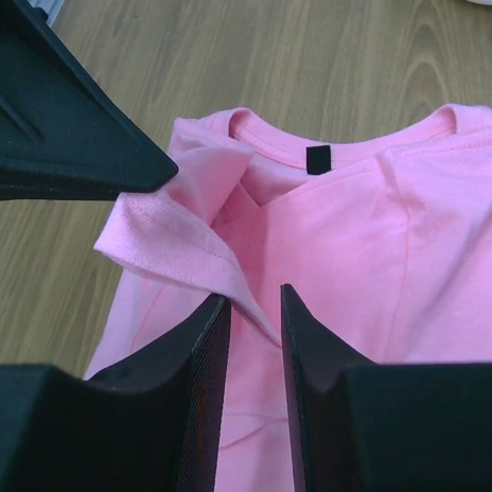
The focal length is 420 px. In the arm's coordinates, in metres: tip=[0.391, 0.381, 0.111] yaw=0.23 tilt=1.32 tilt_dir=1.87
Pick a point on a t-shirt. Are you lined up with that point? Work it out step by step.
T-shirt: pixel (392, 243)
Going straight down, the gripper lands at: (304, 345)
Error right in the image ~ 0.054 m
Error up in the image ~ 0.049 m
Image right, in the arm's axes = (cos(yaw), sin(yaw)) = (cos(0.23), sin(0.23)) = (0.974, 0.228)
Image up, in the arm's axes = (-sin(yaw), cos(yaw)) = (-0.228, 0.974)
Move = error right * image right + error up * image up = 0.054 * (0.974, 0.228) + 0.049 * (-0.228, 0.974) = (0.041, 0.060) m
New position = tip + move = (0.391, 0.381) + (0.041, 0.060) = (0.432, 0.441) m
Distance to move = sqrt(0.041**2 + 0.060**2) = 0.073 m
Lined up (within 0.02 m)? 0.073 >= 0.02, so no
